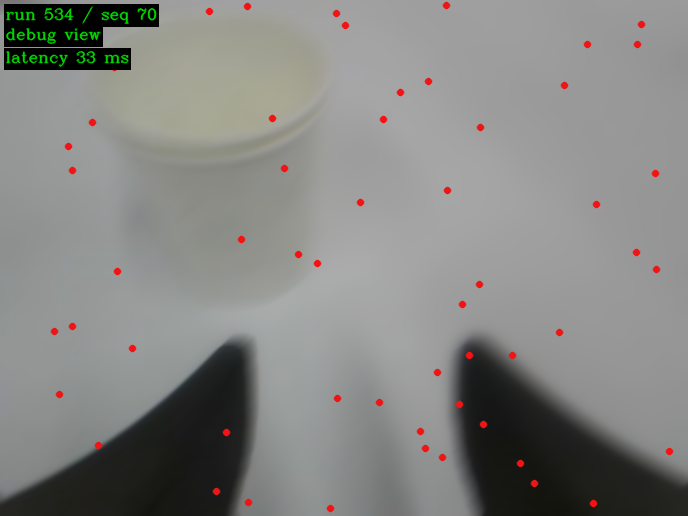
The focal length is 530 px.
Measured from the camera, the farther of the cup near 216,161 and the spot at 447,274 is the spot at 447,274.
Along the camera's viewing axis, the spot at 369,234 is 234 mm out.
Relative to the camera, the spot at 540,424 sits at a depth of 81 mm.
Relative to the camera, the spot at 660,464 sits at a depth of 168 mm.
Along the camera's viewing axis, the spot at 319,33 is 351 mm out.
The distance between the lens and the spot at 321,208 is 245 mm.
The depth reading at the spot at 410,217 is 241 mm.
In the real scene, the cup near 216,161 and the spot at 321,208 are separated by 106 mm, point to point.
